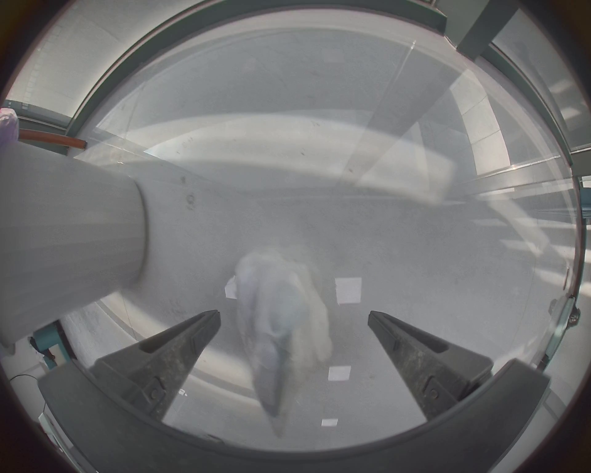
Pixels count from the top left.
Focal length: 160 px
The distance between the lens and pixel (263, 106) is 5 in.
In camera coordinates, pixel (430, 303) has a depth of 5 in.
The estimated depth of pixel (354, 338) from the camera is 5 in.
